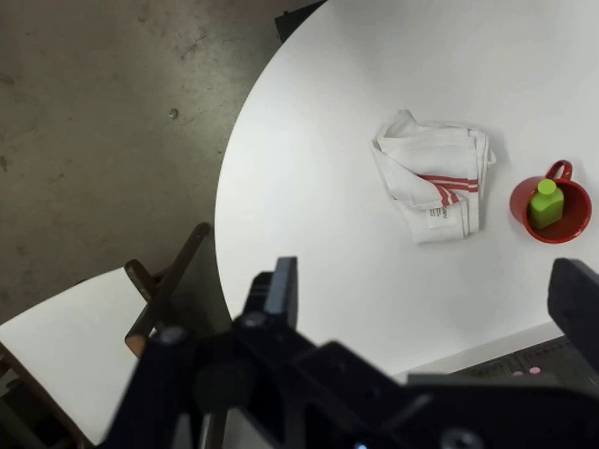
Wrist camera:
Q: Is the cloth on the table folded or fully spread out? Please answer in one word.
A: Folded
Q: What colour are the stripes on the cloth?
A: The stripes on the cloth are red.
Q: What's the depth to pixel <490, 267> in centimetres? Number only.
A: 71
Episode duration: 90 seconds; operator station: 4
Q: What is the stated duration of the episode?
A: The stated duration of the episode is 90 seconds.
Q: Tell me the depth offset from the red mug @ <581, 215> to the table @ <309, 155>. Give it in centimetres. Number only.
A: 11
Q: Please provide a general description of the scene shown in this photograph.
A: The photograph looks down on a white table with a curved edge, on which there are a cloth and a mug with a small object inside it. A chair stands on the bare floor beside the table. Dark parts of a gripper are visible along the lower edge of the view.
